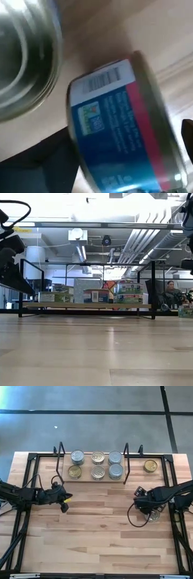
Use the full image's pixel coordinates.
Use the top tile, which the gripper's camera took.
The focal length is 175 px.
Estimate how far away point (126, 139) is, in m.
0.074
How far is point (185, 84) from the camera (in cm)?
17.5
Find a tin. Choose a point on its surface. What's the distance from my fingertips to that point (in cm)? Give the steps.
Where the fingertips would meet: at (135, 126), depth ≈ 10.9 cm
Tin: at (121, 128), depth ≈ 7.4 cm
Forward = object depth − fingertip depth = 7.4 − 10.9 = -3.5 cm
Right of the fingertips ≈ -0.9 cm
Down from the fingertips ≈ -0.5 cm
Straight-line distance = √(forward² + right² + down²) = √((-3.5)² + (-0.9)² + (-0.5)²) = 3.6 cm
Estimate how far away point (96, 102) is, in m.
0.080
